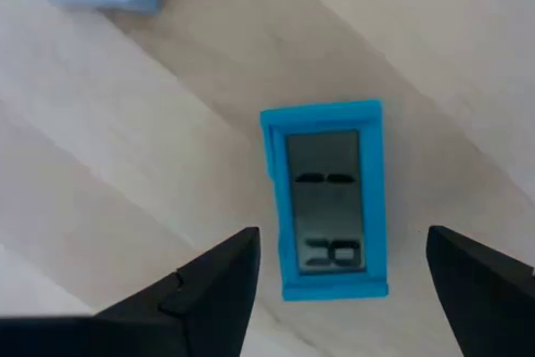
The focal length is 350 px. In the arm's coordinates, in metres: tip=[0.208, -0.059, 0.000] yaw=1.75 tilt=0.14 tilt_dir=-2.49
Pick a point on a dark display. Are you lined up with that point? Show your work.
Dark display: pixel (325, 195)
Spot straight below the gripper: (348, 239)
Gap right in the picture ≈ -0.008 m
Gap up in the picture ≈ 0.015 m
Picture right, in the arm's axes = (cos(yaw), sin(yaw)) = (cos(1.75), sin(1.75)) = (-0.178, 0.984)
Picture up, in the arm's axes = (-sin(yaw), cos(yaw)) = (-0.984, -0.178)
Move = gap right × picture right + gap up × picture up = -0.008 × (-0.178, 0.984) + 0.015 × (-0.984, -0.178) = (-0.013, -0.011) m
New position = tip + move = (0.208, -0.059) + (-0.013, -0.011) = (0.195, -0.070) m
Length of the move = √((-0.013)² + (-0.011)²) = 0.017 m
Lined up (within 0.02 m)? 0.017 < 0.02, so yes
